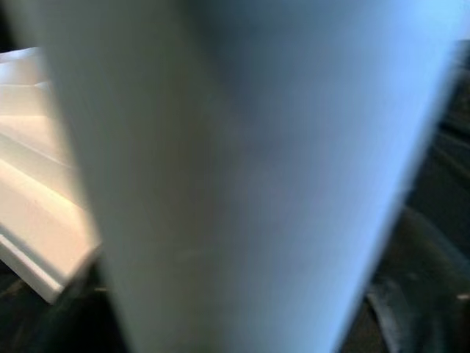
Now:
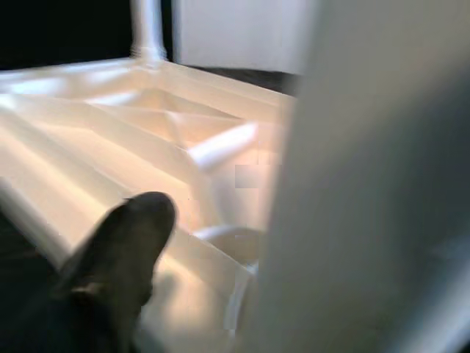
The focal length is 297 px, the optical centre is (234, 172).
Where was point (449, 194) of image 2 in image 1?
moved
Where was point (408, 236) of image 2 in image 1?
moved
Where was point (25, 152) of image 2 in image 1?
out of view
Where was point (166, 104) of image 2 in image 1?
hidden
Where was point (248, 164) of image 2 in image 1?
hidden
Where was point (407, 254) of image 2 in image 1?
moved
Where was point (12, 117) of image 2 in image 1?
out of view
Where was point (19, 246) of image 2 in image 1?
out of view
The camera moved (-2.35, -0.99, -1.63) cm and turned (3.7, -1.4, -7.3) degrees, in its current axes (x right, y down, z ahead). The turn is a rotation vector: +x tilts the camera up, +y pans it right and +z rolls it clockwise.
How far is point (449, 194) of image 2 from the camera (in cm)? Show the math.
Match in image 1: it moved, so can't triangulate
Depth by eye ≈ 6.2 cm
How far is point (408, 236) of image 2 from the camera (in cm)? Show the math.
Match in image 1: it moved, so can't triangulate
Depth by eye ≈ 4.8 cm
